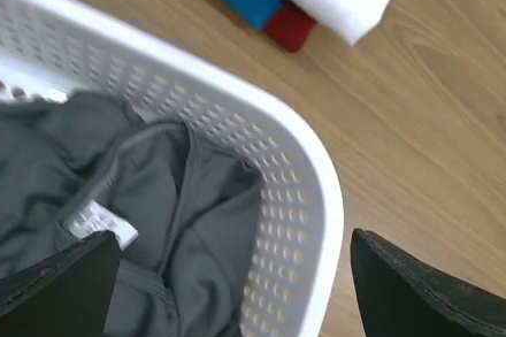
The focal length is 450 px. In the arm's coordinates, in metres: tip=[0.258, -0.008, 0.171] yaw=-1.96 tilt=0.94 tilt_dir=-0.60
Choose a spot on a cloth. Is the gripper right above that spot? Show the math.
Cloth: pixel (20, 173)
Going straight down, the gripper lands at: (183, 224)
Gap right in the image ≈ -0.086 m
Gap up in the image ≈ 0.028 m
Image right, in the arm's axes = (cos(yaw), sin(yaw)) = (cos(-1.96), sin(-1.96)) = (-0.379, -0.925)
Image up, in the arm's axes = (-sin(yaw), cos(yaw)) = (0.925, -0.379)
Move = gap right × image right + gap up × image up = -0.086 × (-0.379, -0.925) + 0.028 × (0.925, -0.379) = (0.058, 0.069) m
New position = tip + move = (0.258, -0.008) + (0.058, 0.069) = (0.316, 0.061) m
Length of the move = √(0.058² + 0.069²) = 0.090 m
Lined up (within 0.02 m)? 0.090 ≥ 0.02, so no
